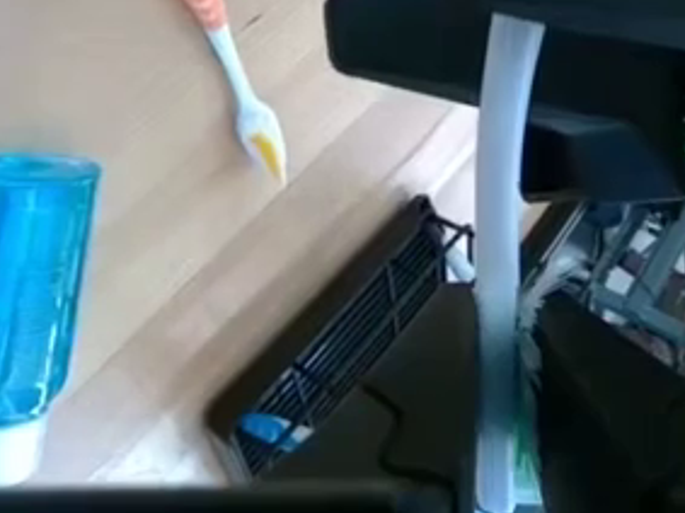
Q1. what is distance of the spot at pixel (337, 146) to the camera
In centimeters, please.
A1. The camera is 32.6 centimeters from the spot at pixel (337, 146).

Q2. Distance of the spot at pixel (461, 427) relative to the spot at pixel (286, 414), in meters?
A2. Roughly 0.278 meters in a straight line.

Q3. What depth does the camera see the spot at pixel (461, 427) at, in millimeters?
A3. Looks like 68 millimeters.

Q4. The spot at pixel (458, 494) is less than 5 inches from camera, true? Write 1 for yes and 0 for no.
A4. 1

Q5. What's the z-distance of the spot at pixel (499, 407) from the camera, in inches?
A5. About 3.8 inches.

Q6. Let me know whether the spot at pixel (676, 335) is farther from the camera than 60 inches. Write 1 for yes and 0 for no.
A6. 1

